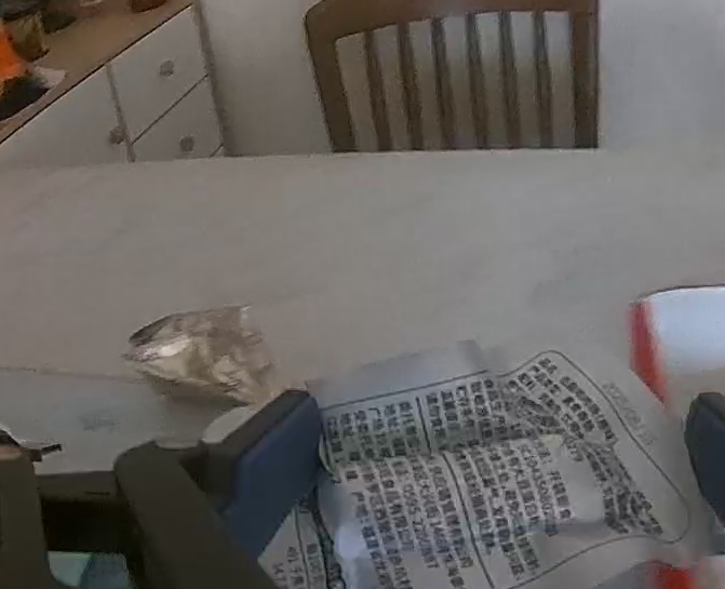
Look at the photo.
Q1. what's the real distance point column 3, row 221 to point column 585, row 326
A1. Between point column 3, row 221 and point column 585, row 326, the distance is 556 mm.

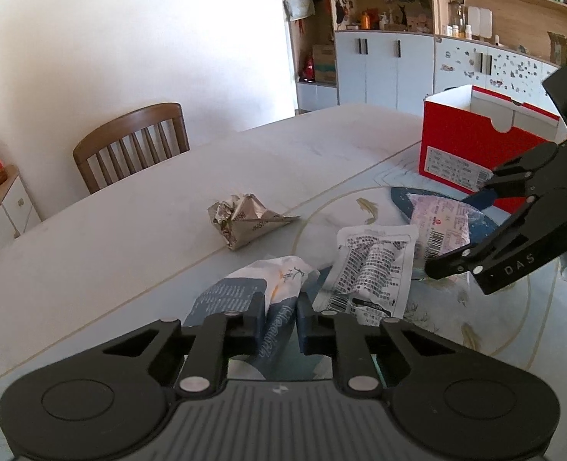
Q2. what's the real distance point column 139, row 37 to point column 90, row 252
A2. Between point column 139, row 37 and point column 90, row 252, the distance is 909 mm.

